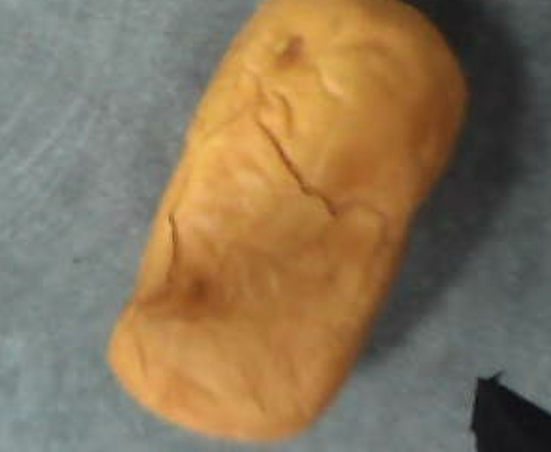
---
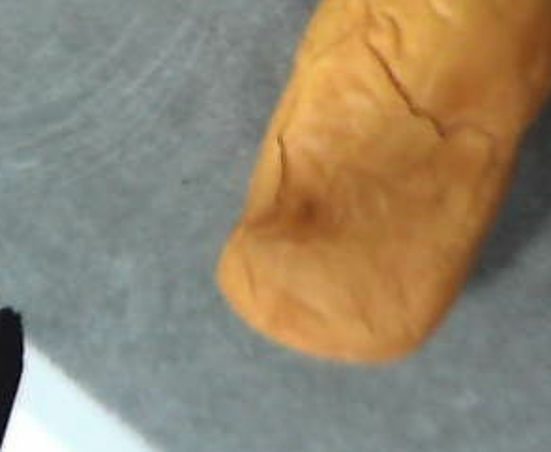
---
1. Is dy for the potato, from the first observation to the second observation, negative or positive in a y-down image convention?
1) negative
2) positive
1)
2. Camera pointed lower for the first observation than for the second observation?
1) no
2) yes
1)
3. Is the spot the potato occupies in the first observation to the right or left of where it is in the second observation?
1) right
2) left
2)
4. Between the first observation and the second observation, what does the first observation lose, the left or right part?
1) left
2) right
1)
